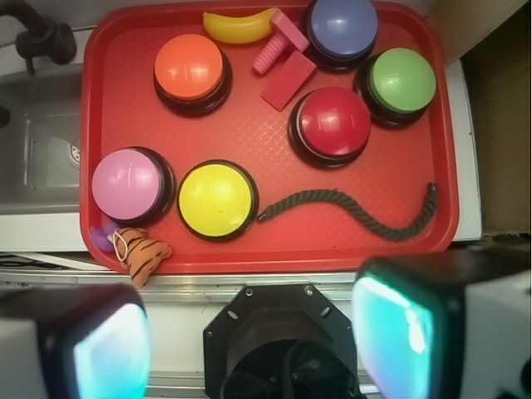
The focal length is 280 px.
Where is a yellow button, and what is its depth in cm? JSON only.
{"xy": [218, 199], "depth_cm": 26.4}
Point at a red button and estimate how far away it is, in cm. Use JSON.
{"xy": [334, 121], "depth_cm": 27.1}
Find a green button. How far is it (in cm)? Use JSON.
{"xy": [403, 81], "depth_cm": 27.4}
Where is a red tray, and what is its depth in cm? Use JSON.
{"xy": [249, 134], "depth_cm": 30.3}
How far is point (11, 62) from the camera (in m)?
0.310
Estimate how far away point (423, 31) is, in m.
0.300
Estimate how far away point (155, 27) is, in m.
0.308
